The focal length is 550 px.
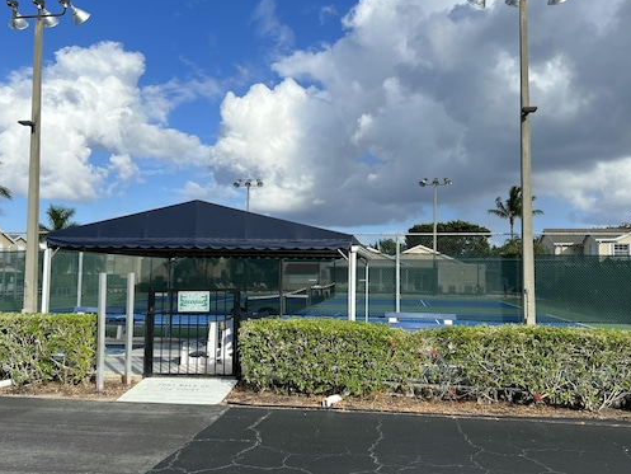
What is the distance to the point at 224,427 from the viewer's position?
617 centimetres

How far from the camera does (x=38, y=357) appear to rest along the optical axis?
25.9ft

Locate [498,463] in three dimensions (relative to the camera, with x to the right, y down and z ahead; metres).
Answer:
(1.66, 2.06, 5.01)

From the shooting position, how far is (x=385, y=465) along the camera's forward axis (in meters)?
4.94

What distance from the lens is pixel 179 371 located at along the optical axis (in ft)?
29.1

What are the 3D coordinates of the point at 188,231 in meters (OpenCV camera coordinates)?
(-2.10, -0.08, 9.17)

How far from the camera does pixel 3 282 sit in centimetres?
1559

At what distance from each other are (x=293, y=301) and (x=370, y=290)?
220 cm

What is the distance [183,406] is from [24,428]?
182 cm

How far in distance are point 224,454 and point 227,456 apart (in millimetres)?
93

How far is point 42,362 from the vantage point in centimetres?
788

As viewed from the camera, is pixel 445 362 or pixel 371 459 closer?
pixel 371 459

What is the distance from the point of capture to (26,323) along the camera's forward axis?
7922 mm

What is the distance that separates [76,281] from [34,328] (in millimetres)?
9069

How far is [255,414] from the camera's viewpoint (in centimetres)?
671

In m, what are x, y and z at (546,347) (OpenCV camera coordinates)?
(2.90, 1.39, 6.91)

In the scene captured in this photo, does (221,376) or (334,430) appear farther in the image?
(221,376)

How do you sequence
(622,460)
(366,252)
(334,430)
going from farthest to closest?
(366,252) > (334,430) > (622,460)

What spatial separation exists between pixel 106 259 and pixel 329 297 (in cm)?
703

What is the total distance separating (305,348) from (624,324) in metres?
9.50

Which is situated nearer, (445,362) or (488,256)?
(445,362)

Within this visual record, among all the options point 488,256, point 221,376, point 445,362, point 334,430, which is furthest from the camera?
point 488,256

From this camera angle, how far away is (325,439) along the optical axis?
5.73m
